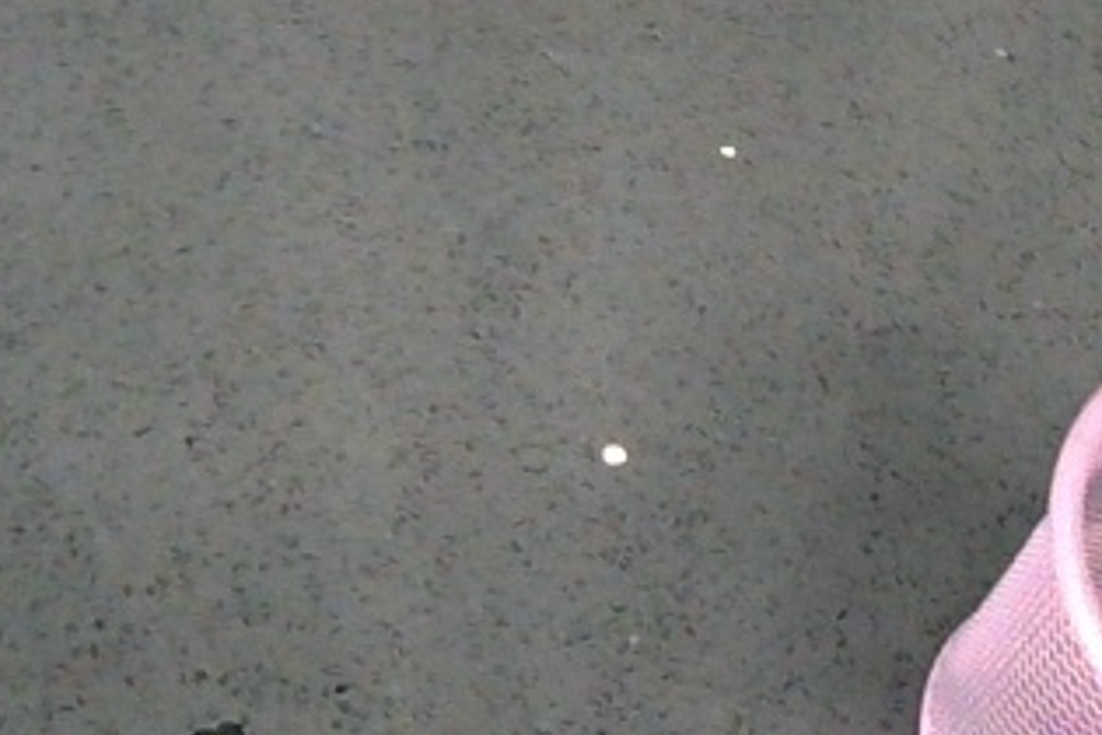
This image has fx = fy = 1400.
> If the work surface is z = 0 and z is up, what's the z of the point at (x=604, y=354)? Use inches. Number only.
0
